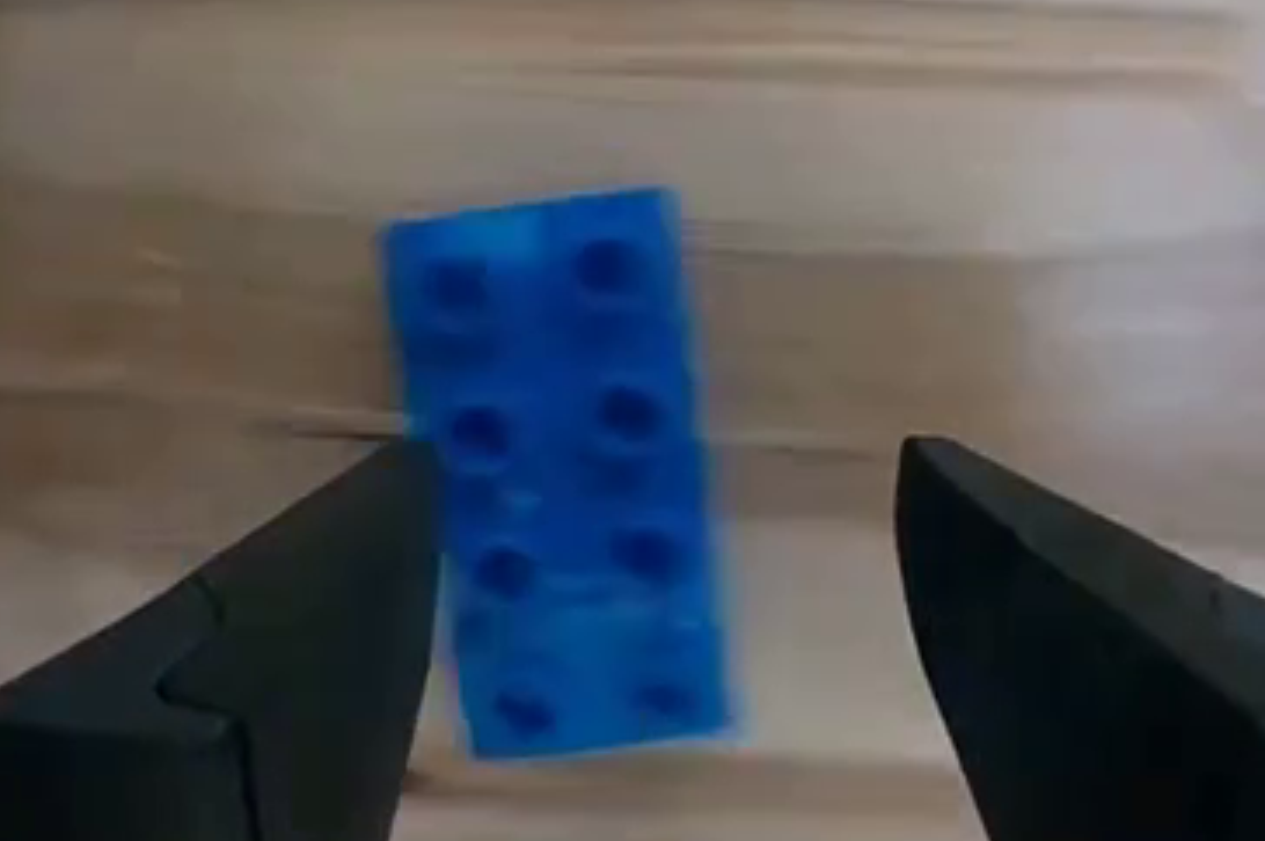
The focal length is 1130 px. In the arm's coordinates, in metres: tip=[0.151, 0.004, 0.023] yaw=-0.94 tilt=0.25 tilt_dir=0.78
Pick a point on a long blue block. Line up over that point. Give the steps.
Long blue block: pixel (554, 463)
Going straight down, the gripper lands at: (673, 449)
Error right in the picture ≈ -0.014 m
Error up in the picture ≈ -0.002 m
Picture right, in the arm's axes = (cos(yaw), sin(yaw)) = (cos(-0.94), sin(-0.94)) = (0.590, -0.808)
Picture up, in the arm's axes = (-sin(yaw), cos(yaw)) = (0.808, 0.590)
Move = error right × picture right + error up × picture up = -0.014 × (0.590, -0.808) + (-0.002) × (0.808, 0.590) = (-0.010, 0.010) m
Goal = tip + move = (0.151, 0.004) + (-0.010, 0.010) = (0.141, 0.014) m
Length of the move = √((-0.010)² + 0.010²) = 0.014 m
Lined up to begin with (within 0.02 m)? 0.014 < 0.02, so yes
